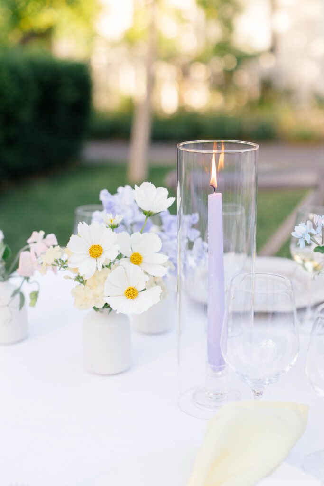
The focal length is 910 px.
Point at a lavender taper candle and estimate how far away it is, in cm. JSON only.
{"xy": [216, 275], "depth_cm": 110.7}
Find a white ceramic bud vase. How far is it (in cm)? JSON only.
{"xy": [106, 342], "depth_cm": 118.8}
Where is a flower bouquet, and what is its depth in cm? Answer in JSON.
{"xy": [116, 275], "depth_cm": 109.8}
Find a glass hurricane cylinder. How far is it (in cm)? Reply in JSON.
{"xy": [210, 260], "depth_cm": 110.0}
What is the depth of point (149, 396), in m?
1.146
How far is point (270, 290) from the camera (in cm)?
103.3
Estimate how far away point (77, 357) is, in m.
1.255
